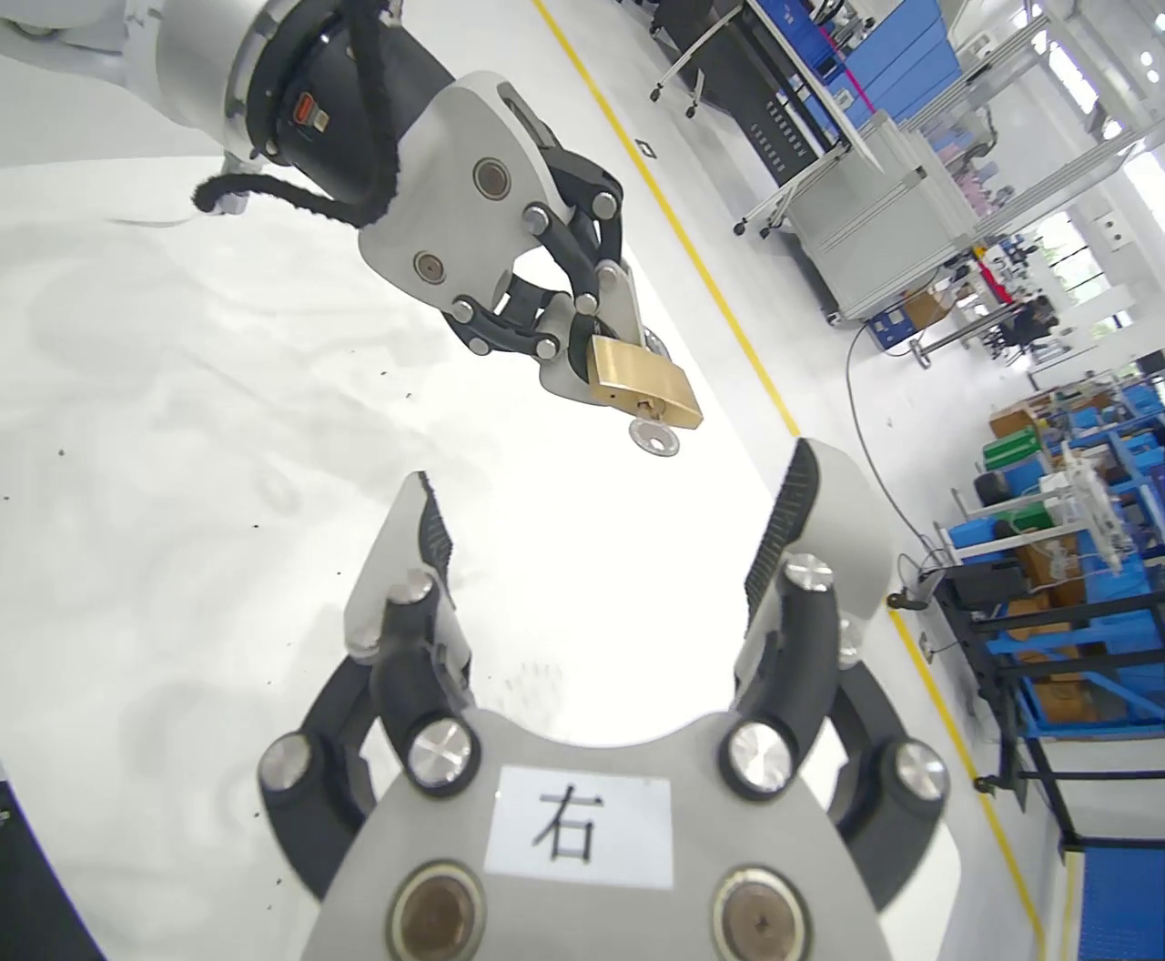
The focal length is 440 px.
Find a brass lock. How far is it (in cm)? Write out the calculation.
Position in the image: (637, 381)
Endpoints: (587, 366), (694, 397)
Size in the image = √((694 − 587)² + (397 − 366)²) = 111 px
Real size ≈ 4.3 cm
Distance = focal length × real size ÷ size in the image = 440 × 4.3 ÷ 111 = 17.0 cm
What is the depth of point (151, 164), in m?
0.273
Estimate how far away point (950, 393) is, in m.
4.283
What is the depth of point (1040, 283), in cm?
522.7
